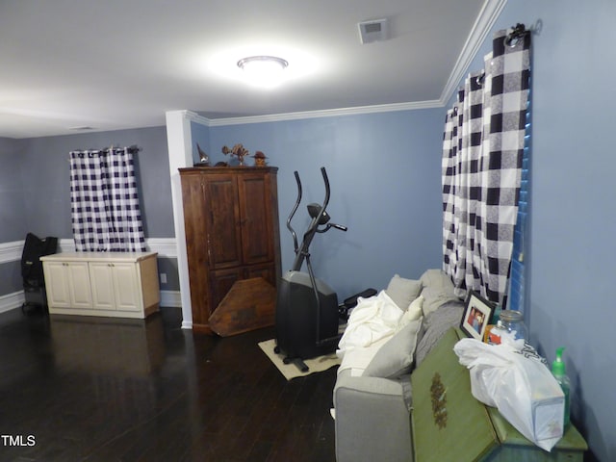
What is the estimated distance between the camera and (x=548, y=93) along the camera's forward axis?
1192 millimetres

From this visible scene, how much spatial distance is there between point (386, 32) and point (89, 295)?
450cm

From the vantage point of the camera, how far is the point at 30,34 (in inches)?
71.5

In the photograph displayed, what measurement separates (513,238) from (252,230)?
2.88m

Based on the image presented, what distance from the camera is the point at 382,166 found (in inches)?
155

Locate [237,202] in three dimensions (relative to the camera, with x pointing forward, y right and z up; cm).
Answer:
(380, -77, 31)

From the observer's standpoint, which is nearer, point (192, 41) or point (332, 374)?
point (192, 41)

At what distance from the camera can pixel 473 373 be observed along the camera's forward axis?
3.64ft

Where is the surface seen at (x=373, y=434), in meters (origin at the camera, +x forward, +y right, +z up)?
(1.67, 0.32, -0.98)

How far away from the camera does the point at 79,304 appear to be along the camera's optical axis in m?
4.50

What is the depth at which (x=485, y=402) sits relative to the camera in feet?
3.51

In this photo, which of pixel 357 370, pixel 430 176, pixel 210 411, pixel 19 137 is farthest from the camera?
pixel 19 137

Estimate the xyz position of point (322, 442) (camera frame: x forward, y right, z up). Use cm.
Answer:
(213, 9, -129)

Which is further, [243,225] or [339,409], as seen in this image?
[243,225]

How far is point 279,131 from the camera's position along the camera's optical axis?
4.13 m

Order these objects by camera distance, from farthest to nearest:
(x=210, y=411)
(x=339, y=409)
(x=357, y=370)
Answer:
(x=210, y=411), (x=357, y=370), (x=339, y=409)

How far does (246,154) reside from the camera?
408 cm

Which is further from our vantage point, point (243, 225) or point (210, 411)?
point (243, 225)

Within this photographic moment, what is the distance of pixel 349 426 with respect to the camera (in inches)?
66.8

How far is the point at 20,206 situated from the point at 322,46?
5.23m

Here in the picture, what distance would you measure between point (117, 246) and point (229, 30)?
3.88 m

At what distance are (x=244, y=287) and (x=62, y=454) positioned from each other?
203cm

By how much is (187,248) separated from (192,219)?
1.05 feet
